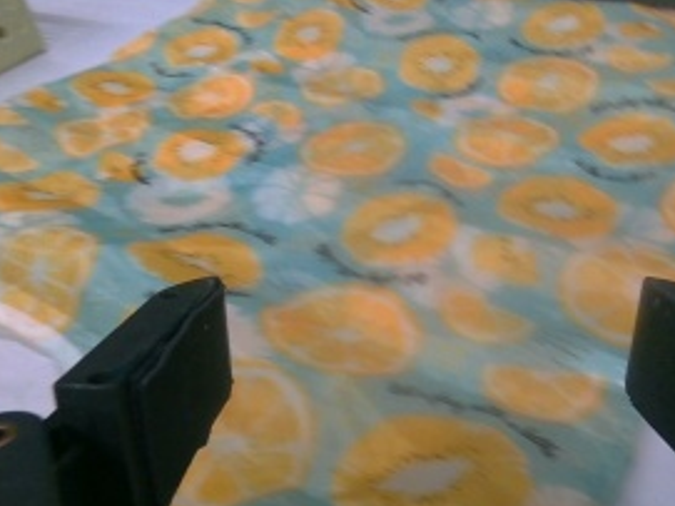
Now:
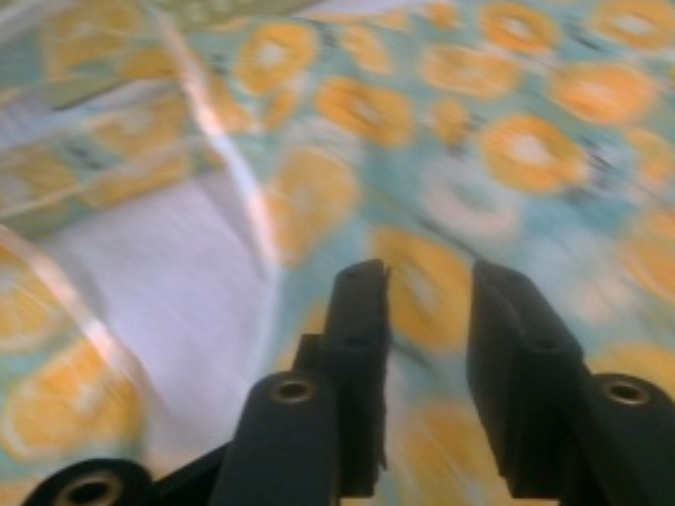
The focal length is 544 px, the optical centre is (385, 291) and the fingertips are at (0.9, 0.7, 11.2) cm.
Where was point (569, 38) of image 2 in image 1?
[161, 78]
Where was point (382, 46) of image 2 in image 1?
[9, 145]
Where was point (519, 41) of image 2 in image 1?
[125, 96]
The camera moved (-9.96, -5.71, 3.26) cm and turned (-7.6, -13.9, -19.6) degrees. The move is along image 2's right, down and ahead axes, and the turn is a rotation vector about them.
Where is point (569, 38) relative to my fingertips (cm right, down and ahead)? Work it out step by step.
Match in image 1: (161, 78)
Lens distortion: small
With the camera's turn undone = (161, 78) rotated by (7.6, 13.9, 19.6) degrees = (387, -39)
Shift in x = 387 - 569 = -182 px
Pixels from centre = 387 - 385 = 2 px
Depth = (focal length * move right - pixels from centre * move ahead) / shift = (544 * (-9.96) - 2 * 3.26) / (-182) = (-5418.24 - 6.52) / (-182) = -5424.76 / (-182) = 29.8 cm
Right of the camera ≈ 10.2 cm
Down from the camera ≈ -14.0 cm
Offset = (right, down, depth) - fingertips = (10.2, -14.0, 29.8) - (0.9, 0.7, 11.2) = (9.3, -14.7, 18.6) cm
Between the fingers? no
